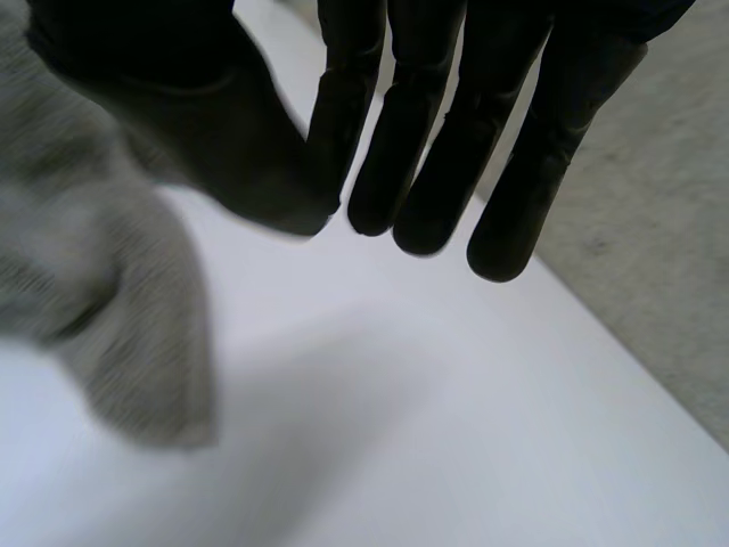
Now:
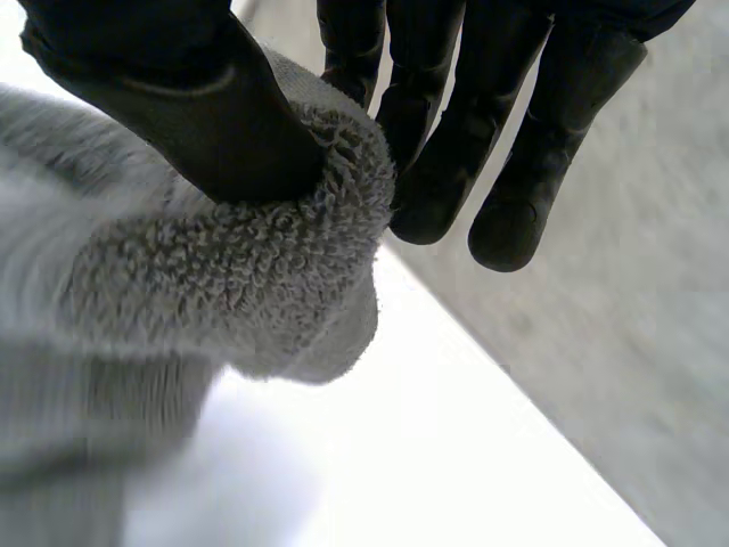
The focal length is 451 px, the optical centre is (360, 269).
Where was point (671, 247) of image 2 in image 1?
out of view
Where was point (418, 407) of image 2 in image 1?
[479, 315]
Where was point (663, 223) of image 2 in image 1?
out of view
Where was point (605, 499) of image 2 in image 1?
[673, 416]
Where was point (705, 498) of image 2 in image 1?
out of view
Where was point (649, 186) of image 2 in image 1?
out of view
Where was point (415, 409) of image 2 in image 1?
[476, 317]
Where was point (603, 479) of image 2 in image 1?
[672, 398]
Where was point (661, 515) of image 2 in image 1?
out of view
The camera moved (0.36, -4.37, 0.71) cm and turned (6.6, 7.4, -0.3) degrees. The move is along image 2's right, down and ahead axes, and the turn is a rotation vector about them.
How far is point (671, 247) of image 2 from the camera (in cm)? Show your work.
Match in image 1: out of view, so can't triangulate
Estimated depth ≈ 55.3 cm
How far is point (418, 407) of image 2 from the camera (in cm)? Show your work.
Match in image 1: (479, 315)
Lens distortion: small
Without the rotation = (479, 315) rotated by (-6.6, -7.4, 0.3) degrees = (420, 367)
Parallax in y = 367 - 407 = -40 px
Pixels from centre = 367 - 269 = 98 px
Depth = (focal length * move down - pixels from centre * move ahead) / parallax = (451 * (-4.37) - 98 * 0.71) / (-40) = (-1970.87 - 69.58) / (-40) = -2040.45 / (-40) = 51.0 cm
